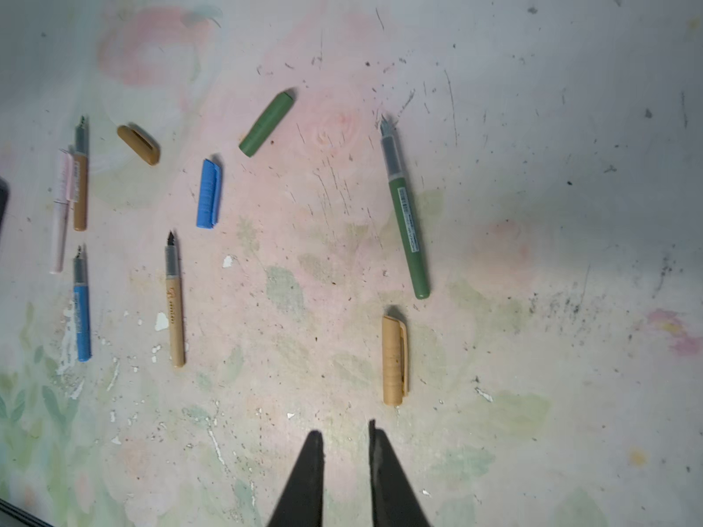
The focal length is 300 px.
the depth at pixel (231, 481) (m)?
0.258
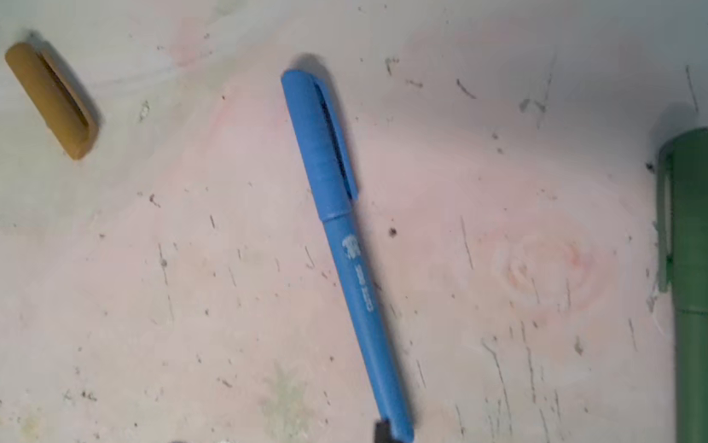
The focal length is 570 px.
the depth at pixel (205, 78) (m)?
0.240
